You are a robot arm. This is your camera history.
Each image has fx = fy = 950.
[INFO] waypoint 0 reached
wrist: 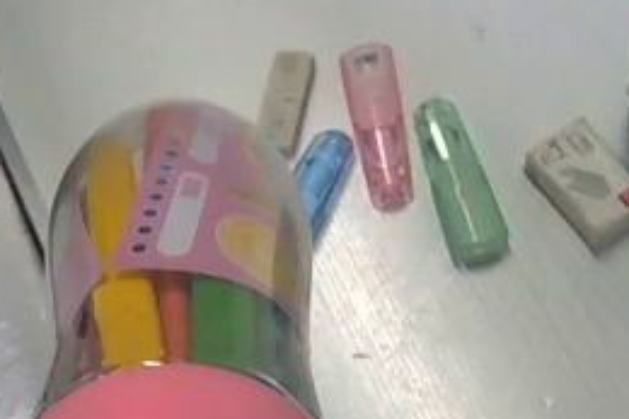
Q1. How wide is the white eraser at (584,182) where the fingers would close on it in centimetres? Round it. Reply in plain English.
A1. roughly 3 centimeters

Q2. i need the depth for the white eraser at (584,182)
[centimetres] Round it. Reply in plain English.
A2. The camera is 42 centimeters from the white eraser at (584,182).

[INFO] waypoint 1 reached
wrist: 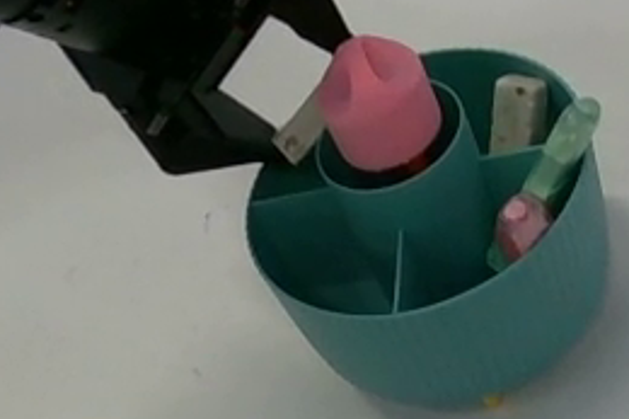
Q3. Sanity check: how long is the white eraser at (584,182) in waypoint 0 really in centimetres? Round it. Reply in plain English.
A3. 6 centimeters.

